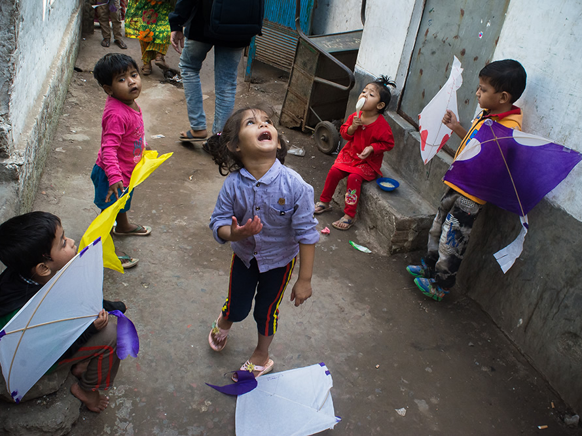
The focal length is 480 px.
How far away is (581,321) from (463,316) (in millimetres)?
772

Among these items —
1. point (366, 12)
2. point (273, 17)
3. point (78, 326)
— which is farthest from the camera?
point (273, 17)

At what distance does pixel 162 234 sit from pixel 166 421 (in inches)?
60.8

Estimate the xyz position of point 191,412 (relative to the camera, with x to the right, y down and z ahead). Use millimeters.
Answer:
(-469, 916, 2238)

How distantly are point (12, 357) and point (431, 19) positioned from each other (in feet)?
12.0

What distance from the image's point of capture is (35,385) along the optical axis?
186 cm

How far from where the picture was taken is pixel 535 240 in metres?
2.72

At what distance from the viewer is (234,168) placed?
2.07 meters

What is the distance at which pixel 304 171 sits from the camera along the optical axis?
4811 mm

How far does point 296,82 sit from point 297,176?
3745 millimetres

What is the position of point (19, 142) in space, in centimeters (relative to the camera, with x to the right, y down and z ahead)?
(-170, -47, 295)

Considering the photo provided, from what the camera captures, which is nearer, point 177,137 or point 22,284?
point 22,284

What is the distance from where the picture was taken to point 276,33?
7.56 meters

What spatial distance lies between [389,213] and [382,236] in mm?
212

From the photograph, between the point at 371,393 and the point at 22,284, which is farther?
the point at 371,393

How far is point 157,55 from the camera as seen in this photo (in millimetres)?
6449

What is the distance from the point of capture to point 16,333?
1.53 meters

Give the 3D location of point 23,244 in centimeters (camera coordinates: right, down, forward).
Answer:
(-94, 9, 166)

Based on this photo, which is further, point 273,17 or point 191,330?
point 273,17

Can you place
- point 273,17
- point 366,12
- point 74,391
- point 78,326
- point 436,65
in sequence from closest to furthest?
point 78,326, point 74,391, point 436,65, point 366,12, point 273,17

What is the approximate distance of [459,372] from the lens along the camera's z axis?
275cm

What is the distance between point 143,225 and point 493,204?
7.85 ft

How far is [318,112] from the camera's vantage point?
18.1 ft
